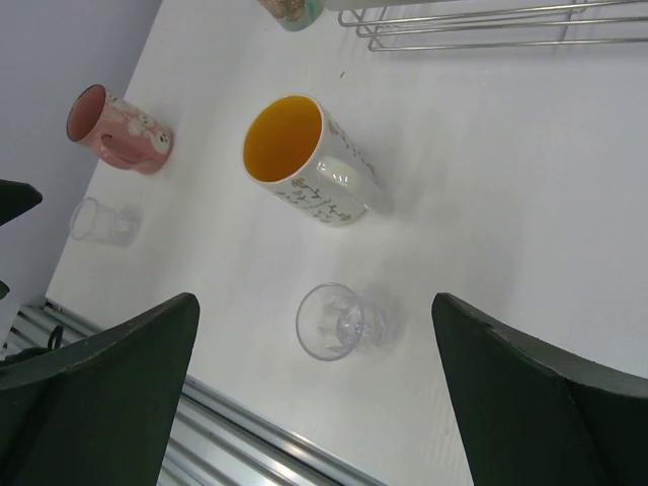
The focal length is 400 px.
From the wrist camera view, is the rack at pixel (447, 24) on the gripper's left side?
No
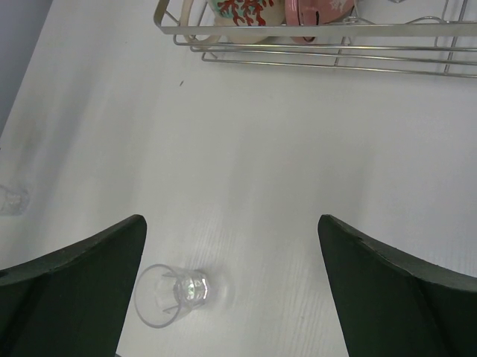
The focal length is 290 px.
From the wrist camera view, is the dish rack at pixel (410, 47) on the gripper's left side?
No
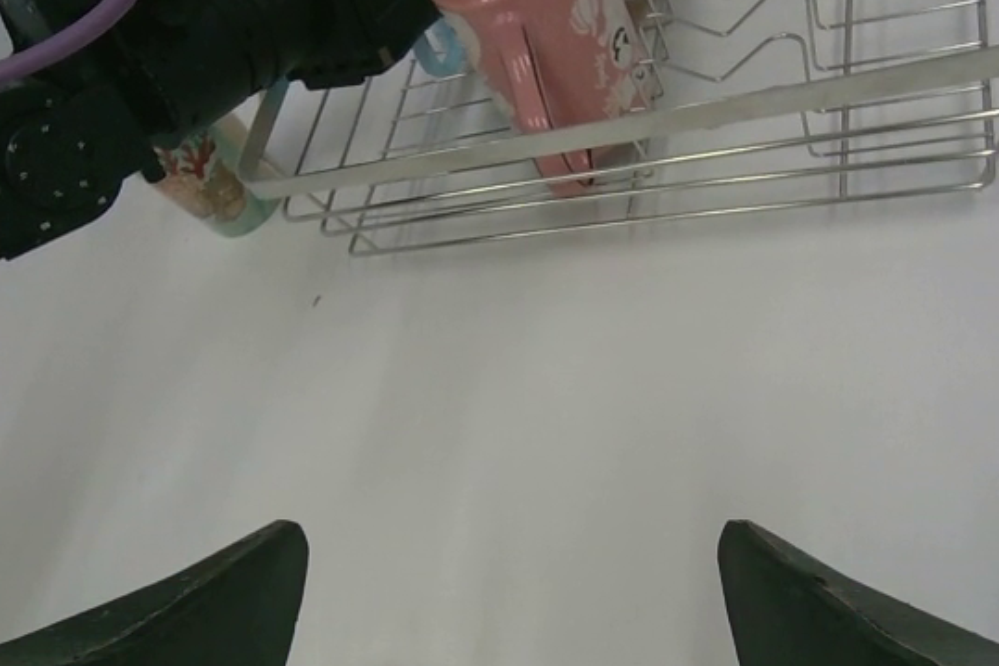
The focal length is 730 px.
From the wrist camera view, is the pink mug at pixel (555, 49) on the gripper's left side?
No
